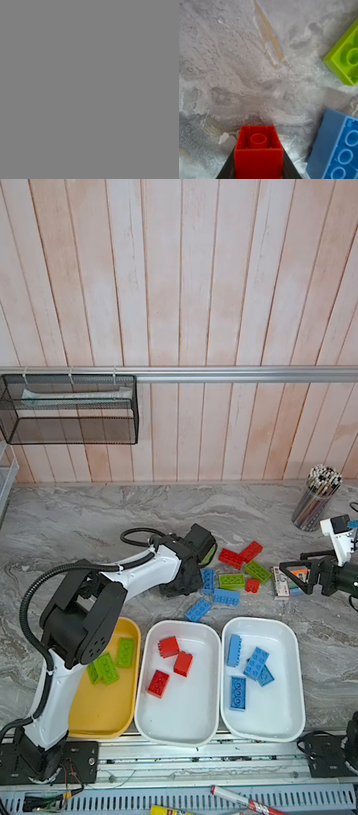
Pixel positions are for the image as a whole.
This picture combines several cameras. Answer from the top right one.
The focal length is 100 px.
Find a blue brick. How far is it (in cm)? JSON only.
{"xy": [342, 147], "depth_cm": 8.6}
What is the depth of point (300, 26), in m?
0.085
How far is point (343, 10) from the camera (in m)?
0.086
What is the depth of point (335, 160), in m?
0.088
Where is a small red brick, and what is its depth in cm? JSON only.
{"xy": [258, 153], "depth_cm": 6.5}
